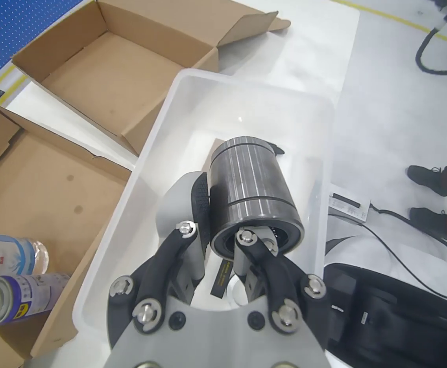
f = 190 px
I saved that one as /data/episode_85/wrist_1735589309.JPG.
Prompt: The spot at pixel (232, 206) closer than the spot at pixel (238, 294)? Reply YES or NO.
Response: YES.

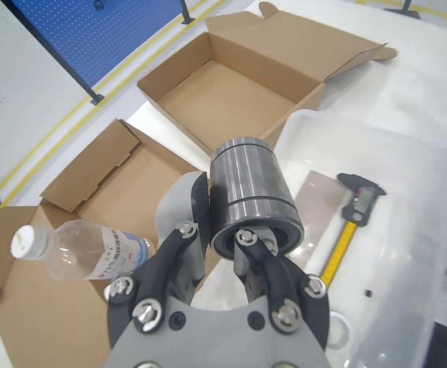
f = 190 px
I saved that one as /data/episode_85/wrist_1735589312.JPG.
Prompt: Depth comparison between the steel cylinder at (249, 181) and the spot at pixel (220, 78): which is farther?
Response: The spot at pixel (220, 78) is the more distant one.

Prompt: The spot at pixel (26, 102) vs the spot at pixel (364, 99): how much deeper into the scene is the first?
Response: 113.1 centimeters farther.

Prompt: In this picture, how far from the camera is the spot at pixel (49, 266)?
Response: 17.3 centimeters or so.

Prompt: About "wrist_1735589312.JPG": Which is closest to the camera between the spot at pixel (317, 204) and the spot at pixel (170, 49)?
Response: Going with the spot at pixel (317, 204).

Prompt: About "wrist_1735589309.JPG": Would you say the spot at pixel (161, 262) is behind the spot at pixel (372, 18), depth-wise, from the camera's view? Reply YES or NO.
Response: NO.

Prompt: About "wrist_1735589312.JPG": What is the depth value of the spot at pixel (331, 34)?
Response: Approximately 44.2 centimeters.

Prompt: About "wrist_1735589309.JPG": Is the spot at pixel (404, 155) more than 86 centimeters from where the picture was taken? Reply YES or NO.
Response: YES.

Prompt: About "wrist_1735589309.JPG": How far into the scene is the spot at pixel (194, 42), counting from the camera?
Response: Its depth is about 32.3 centimeters.

